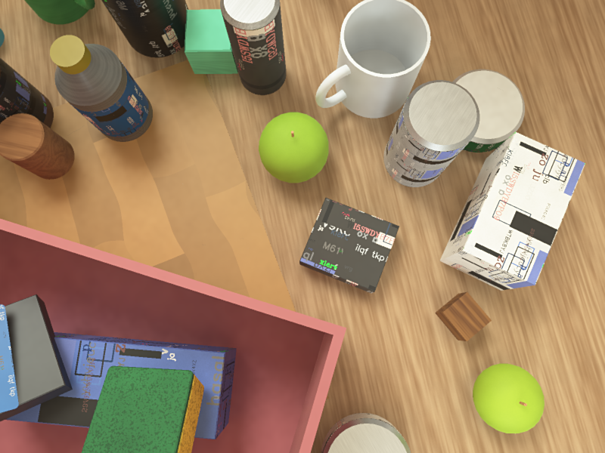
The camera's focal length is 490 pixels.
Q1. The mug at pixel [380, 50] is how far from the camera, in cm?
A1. 55.9 centimeters from the camera.

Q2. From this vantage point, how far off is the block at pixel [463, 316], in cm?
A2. I'd estimate 47.5 centimeters.

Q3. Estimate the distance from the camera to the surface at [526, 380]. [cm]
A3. The surface at [526, 380] sits about 44.3 centimeters away.

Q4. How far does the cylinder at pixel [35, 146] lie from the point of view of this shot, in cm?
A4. Around 47.3 centimeters.

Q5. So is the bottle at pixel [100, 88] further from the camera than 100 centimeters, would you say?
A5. Nope.

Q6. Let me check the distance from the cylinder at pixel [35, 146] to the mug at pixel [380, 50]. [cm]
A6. Somewhere around 38.0 centimeters.

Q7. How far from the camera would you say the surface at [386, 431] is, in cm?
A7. It's roughly 45.1 centimeters from the lens.

